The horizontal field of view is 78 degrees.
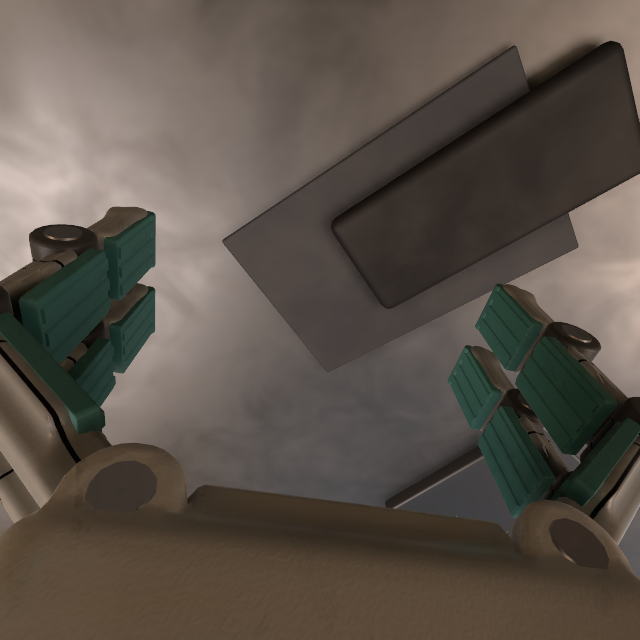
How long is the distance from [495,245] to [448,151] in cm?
6.1

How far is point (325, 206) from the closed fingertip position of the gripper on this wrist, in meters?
0.10

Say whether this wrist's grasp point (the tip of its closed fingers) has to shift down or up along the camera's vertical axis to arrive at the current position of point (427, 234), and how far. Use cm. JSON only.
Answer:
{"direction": "up", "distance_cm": 4.4}

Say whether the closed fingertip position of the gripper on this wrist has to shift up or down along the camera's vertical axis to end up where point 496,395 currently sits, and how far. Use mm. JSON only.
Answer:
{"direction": "down", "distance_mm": 31}

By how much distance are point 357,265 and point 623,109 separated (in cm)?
15.0

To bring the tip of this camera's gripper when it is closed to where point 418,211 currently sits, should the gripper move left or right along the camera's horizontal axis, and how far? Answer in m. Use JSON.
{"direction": "right", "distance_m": 0.054}

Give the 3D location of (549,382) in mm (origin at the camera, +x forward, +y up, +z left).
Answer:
(109, -17, -63)

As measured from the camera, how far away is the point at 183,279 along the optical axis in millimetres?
253

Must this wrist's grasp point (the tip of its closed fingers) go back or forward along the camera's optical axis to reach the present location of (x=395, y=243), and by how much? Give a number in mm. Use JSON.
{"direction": "forward", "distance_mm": 78}

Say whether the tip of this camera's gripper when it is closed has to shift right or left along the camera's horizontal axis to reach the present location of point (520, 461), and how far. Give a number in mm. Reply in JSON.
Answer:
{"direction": "right", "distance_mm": 58}

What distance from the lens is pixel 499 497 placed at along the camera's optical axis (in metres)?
0.35

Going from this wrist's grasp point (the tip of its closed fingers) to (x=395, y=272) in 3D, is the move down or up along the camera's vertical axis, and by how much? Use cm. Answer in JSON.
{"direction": "up", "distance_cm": 2.3}

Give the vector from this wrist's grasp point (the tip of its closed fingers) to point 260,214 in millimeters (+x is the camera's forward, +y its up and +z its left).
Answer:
(79, 56, 34)

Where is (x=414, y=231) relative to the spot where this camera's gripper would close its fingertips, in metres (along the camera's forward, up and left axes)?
(0.074, 0.045, -0.053)

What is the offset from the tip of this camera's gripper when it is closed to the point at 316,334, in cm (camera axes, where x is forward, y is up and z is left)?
(12.1, -1.5, 0.2)

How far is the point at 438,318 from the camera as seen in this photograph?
26.9cm

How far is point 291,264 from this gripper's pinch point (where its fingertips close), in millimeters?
100

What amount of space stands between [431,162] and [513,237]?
0.07 metres

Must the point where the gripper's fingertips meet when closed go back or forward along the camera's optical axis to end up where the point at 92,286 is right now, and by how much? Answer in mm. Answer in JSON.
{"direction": "back", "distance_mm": 51}

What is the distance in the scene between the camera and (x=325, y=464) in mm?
347
